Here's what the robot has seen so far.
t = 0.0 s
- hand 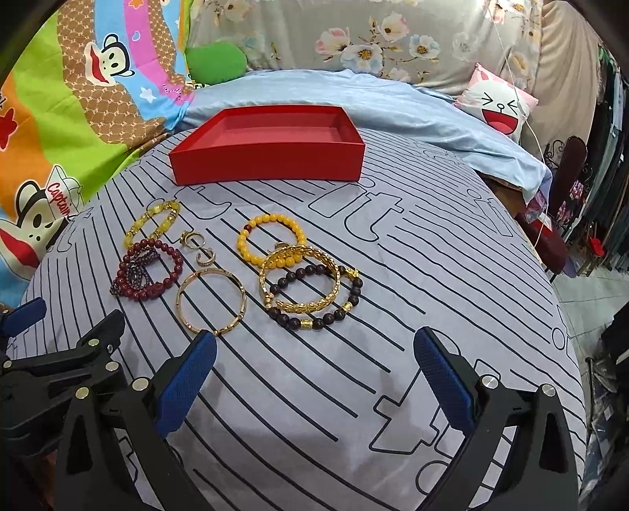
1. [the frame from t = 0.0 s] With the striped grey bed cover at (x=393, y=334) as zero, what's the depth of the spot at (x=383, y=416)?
-1.5in
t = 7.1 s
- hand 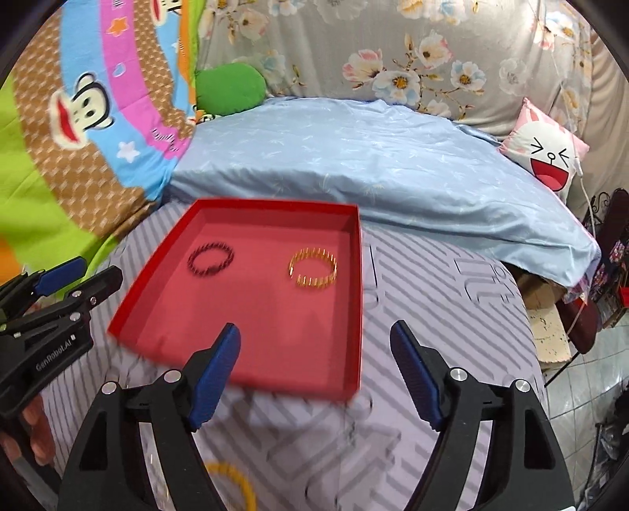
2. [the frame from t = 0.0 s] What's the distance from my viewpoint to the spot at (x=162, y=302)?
6.5in
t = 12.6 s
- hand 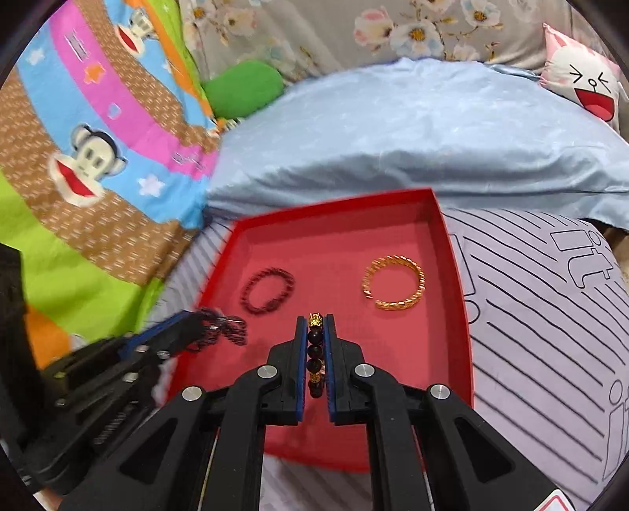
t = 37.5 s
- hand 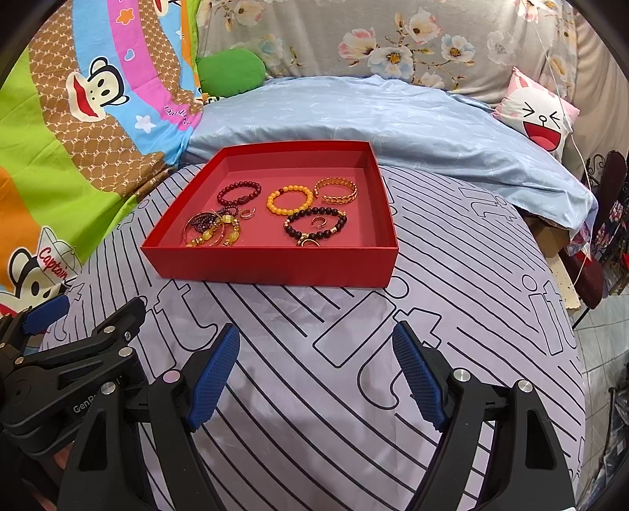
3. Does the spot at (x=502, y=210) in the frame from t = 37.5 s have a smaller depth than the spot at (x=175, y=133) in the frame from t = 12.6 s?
Yes
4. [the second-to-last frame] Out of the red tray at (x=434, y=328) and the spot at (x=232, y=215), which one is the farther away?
The spot at (x=232, y=215)
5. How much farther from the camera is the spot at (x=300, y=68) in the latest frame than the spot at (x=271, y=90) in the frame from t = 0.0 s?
11.7in
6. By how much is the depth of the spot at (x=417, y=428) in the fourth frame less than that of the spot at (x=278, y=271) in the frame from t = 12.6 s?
5.8in
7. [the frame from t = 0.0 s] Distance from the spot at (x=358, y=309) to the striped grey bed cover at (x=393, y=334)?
1.2in
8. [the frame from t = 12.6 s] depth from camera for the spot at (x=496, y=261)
7.6in
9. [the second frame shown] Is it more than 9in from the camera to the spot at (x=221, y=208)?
Yes
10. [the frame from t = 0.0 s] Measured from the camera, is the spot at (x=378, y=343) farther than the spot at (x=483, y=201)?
No
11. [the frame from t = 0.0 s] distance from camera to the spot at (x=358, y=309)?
6.8in
